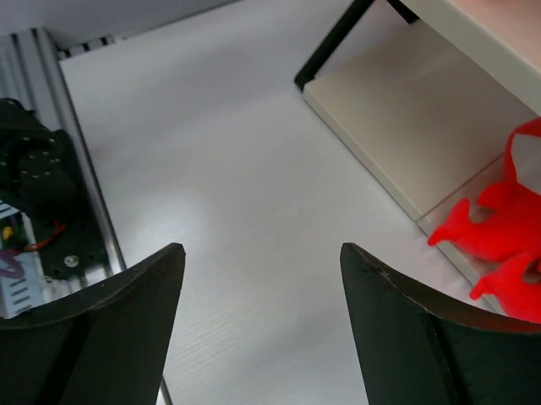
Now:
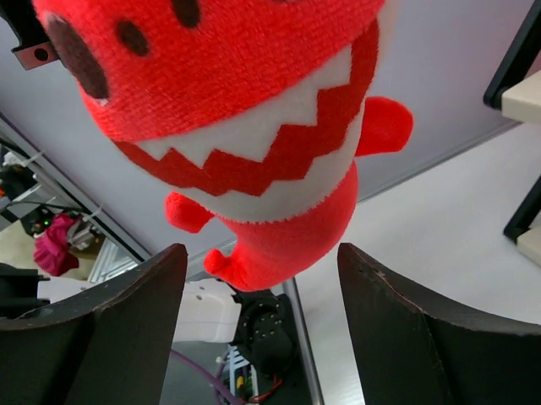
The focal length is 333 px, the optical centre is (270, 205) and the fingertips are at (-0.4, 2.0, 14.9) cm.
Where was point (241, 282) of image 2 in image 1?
out of view
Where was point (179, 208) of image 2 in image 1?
out of view
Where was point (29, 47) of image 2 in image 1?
out of view
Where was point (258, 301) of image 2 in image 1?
[20, 134]
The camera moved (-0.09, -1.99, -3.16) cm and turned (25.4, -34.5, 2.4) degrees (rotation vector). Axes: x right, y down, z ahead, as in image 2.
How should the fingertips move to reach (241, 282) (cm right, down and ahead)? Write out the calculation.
Match in image 1: out of view, so can't triangulate
Depth: about 18.4 cm
Right of the camera = (x - centre x) * depth / focal length = (241 - 270) * 18.4 / 333 = -1.6 cm
Down from the camera = (y - centre y) * depth / focal length = (282 - 205) * 18.4 / 333 = 4.3 cm
Offset = (right, down, depth) - fingertips = (-1.6, 4.3, 18.4) - (-0.4, 2.0, 14.9) = (-1.2, 2.3, 3.5) cm
Would the fingertips close on that exact spot? no
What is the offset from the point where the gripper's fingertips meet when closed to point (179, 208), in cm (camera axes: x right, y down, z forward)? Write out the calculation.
Match in image 1: out of view, so can't triangulate
Depth: about 15.0 cm
Right of the camera = (x - centre x) * depth / focal length = (179 - 270) * 15.0 / 333 = -4.1 cm
Down from the camera = (y - centre y) * depth / focal length = (208 - 205) * 15.0 / 333 = 0.1 cm
Offset = (right, down, depth) - fingertips = (-4.1, 0.1, 15.0) - (-0.4, 2.0, 14.9) = (-3.7, -1.9, 0.1) cm
Would the fingertips close on that exact spot? maybe
